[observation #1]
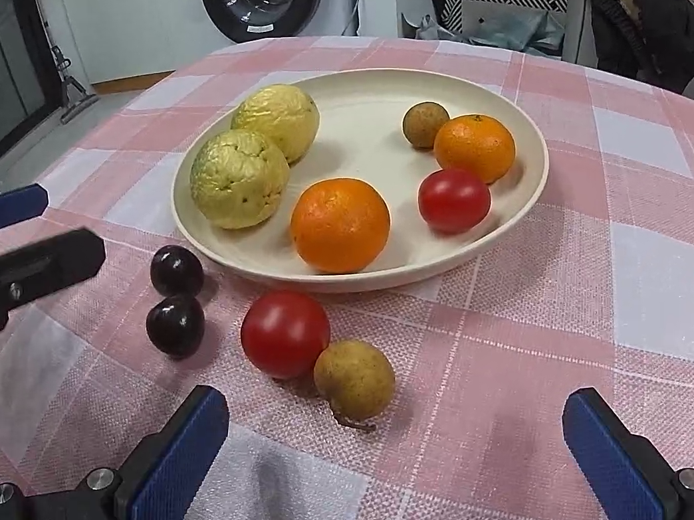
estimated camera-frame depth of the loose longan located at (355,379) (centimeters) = 12
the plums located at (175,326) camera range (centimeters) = 14
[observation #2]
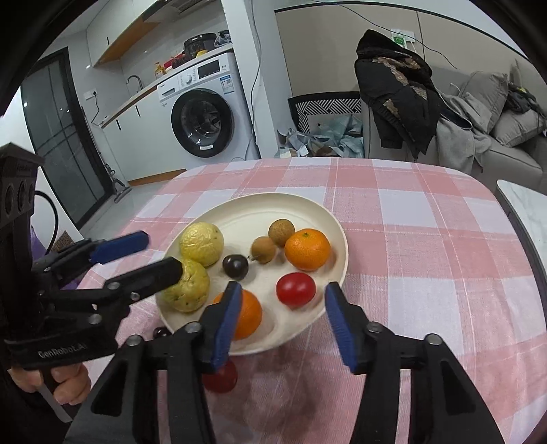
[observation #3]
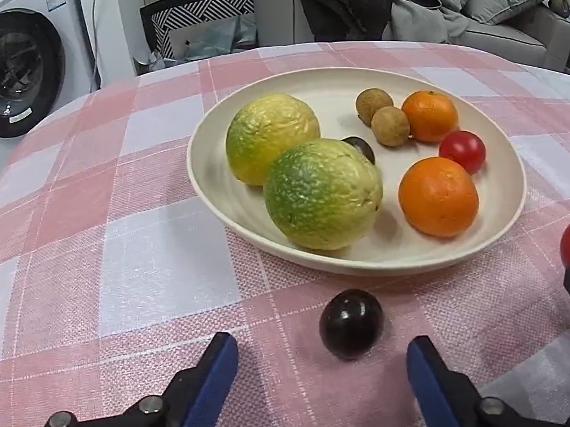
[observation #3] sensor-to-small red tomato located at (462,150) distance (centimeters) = 17
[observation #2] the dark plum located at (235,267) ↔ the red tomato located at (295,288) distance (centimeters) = 6
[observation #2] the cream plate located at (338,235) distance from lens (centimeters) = 19
